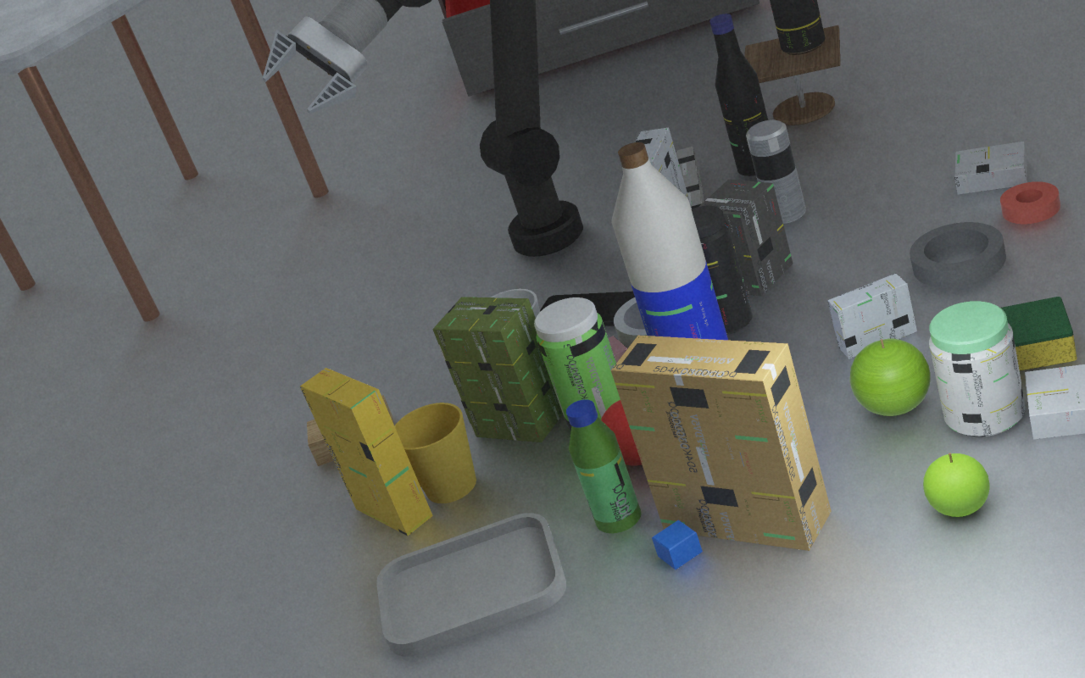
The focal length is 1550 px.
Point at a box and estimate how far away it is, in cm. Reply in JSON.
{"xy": [754, 231], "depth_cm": 190.9}
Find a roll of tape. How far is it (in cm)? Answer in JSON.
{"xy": [1030, 202], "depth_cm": 190.0}
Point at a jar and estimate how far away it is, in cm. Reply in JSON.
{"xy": [976, 369], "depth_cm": 153.6}
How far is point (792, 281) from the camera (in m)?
1.948
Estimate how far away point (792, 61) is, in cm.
227.2
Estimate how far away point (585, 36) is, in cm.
274.8
